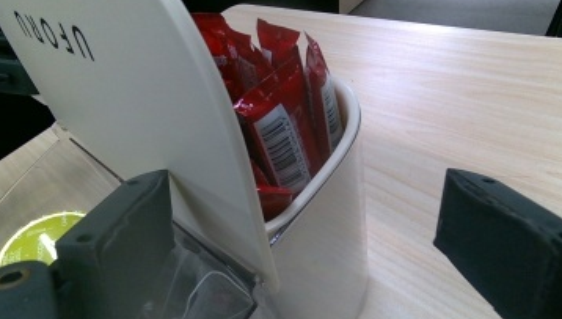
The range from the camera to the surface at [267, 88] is 10.5 cm.
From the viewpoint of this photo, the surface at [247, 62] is 13.9 cm away.
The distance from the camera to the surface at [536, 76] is 30.3 cm.
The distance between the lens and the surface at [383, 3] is 170.3 cm.
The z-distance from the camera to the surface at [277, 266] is 9.7 cm.
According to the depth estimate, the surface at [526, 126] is 26.8 cm from the camera.
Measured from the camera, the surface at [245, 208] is 7.9 cm away.
